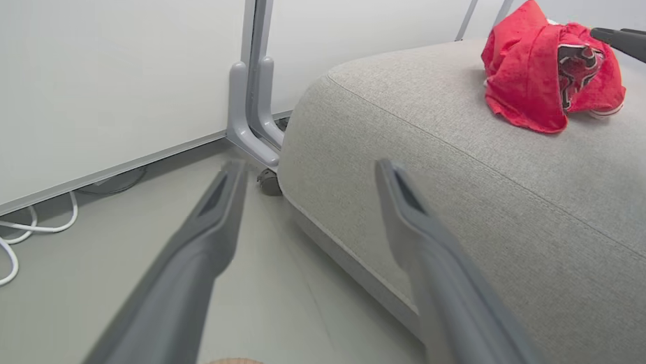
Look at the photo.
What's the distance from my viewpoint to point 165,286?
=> 6.6 centimeters
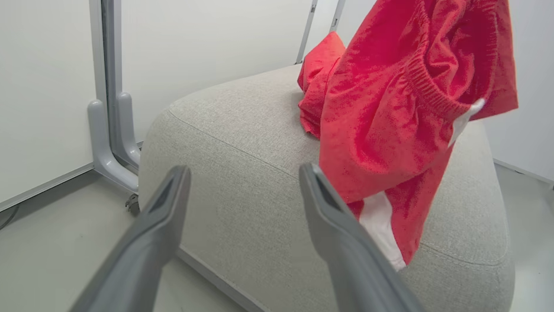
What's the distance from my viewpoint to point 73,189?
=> 70.8 centimeters
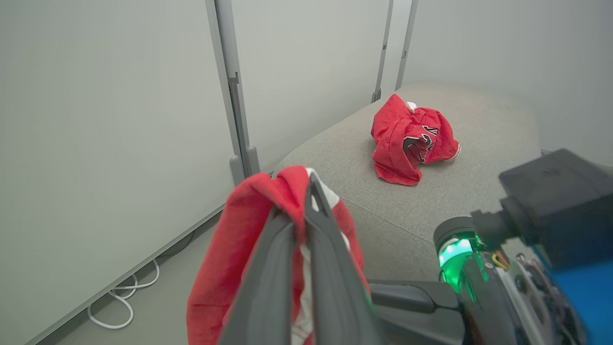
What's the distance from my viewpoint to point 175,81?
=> 57.3 centimeters
